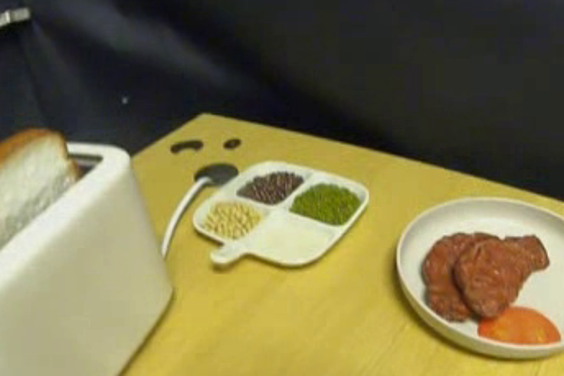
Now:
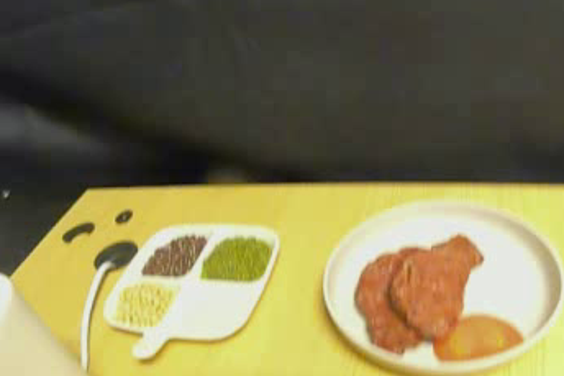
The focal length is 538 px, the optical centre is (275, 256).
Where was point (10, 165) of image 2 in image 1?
[137, 75]
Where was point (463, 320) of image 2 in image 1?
[512, 308]
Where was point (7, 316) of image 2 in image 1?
[119, 183]
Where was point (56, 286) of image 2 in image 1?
[156, 184]
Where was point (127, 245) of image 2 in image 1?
[228, 167]
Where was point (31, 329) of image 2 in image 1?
[134, 203]
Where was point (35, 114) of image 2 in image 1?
[175, 37]
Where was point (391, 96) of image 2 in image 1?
[508, 96]
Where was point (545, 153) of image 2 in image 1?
out of view
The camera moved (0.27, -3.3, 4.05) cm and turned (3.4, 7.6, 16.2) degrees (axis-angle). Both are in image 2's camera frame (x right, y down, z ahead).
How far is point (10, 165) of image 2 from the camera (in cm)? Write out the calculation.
Same point in image 1: (137, 75)
Lens distortion: too large to triangulate
Depth by eye ≈ 80.8 cm
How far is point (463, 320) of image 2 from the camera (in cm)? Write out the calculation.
Same point in image 1: (512, 308)
Lens distortion: too large to triangulate
Depth by eye ≈ 41.0 cm
